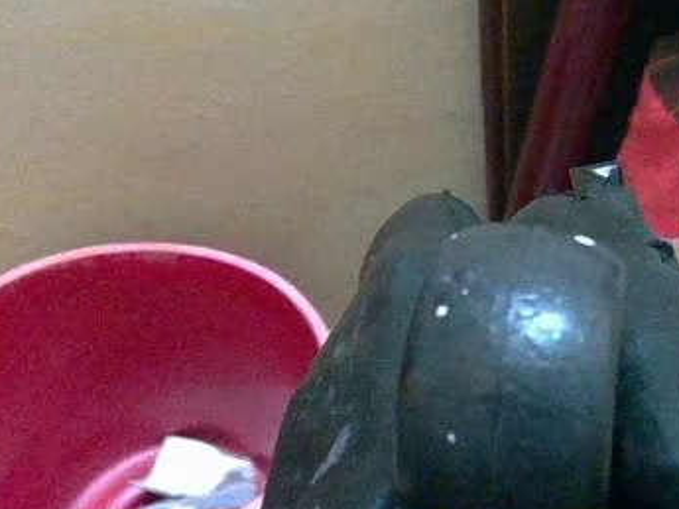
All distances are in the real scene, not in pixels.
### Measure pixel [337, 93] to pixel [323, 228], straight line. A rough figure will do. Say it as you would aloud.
Fifteen centimetres

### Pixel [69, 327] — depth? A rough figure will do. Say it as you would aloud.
Seventy-four centimetres

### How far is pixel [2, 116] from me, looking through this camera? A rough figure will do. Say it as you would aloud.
Sixty-five centimetres

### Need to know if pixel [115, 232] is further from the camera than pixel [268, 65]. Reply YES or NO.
YES

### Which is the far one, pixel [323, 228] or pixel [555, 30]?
Pixel [323, 228]

